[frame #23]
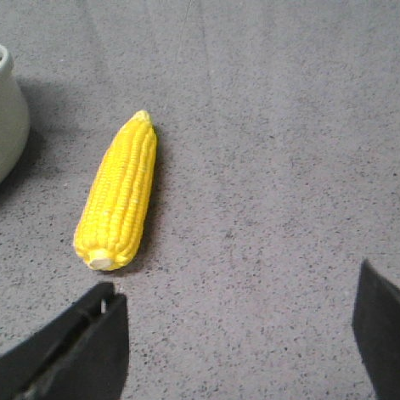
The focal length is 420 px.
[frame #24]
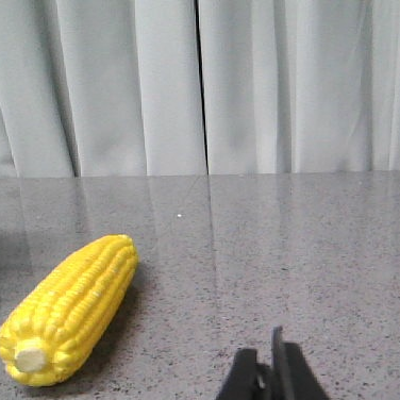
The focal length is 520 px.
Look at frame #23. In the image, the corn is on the left.
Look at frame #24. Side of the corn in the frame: left.
